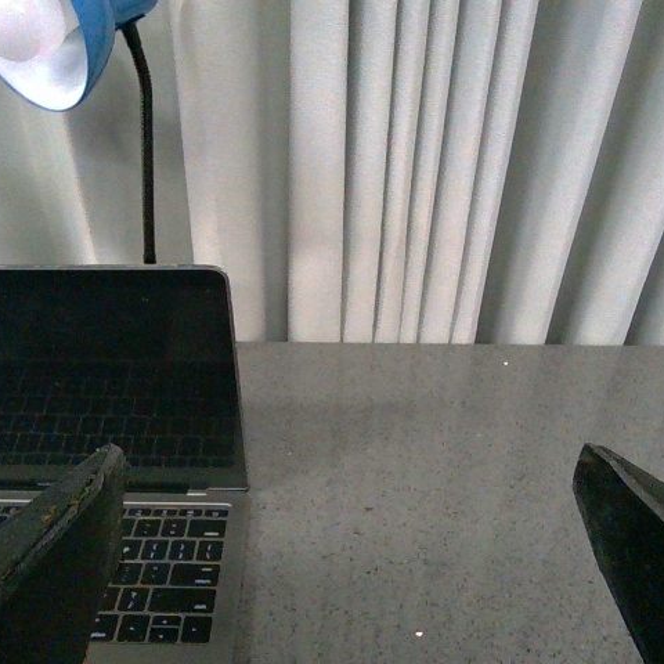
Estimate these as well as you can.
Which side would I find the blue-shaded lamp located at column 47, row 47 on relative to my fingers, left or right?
Left.
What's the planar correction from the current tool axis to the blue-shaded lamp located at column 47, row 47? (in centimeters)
16.5 centimeters to the left; 5.6 centimeters up.
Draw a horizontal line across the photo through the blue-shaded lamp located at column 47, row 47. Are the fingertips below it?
Yes.
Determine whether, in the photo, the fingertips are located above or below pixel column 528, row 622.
Above.
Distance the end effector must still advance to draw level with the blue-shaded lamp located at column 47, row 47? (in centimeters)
Around 31.3 centimeters.
